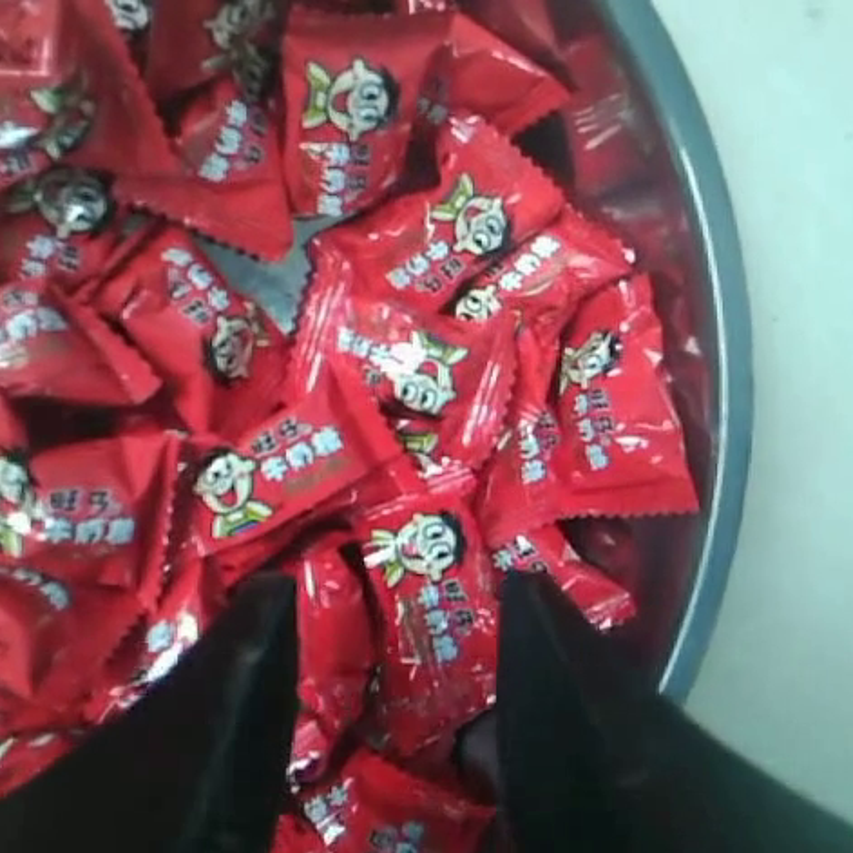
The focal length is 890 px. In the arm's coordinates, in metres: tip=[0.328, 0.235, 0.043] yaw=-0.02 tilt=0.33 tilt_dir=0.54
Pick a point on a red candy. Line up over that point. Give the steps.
Red candy: pixel (355, 67)
Going straight down, the gripper lands at: (338, 536)
Error right in the picture ≈ 0.002 m
Error up in the picture ≈ 0.078 m
Picture right, in the arm's axes = (cos(yaw), sin(yaw)) = (cos(-0.02), sin(-0.02)) = (1.000, -0.020)
Picture up, in the arm's axes = (-sin(yaw), cos(yaw)) = (0.020, 1.000)
Move = error right * picture right + error up * picture up = 0.002 * (1.000, -0.020) + 0.078 * (0.020, 1.000) = (0.004, 0.078) m
Target = tip + move = (0.328, 0.235) + (0.004, 0.078) = (0.332, 0.313) m
Distance to move = sqrt(0.004^2 + 0.078^2) = 0.078 m
Already lined up (within 0.02 m)? 0.078 >= 0.02, so no
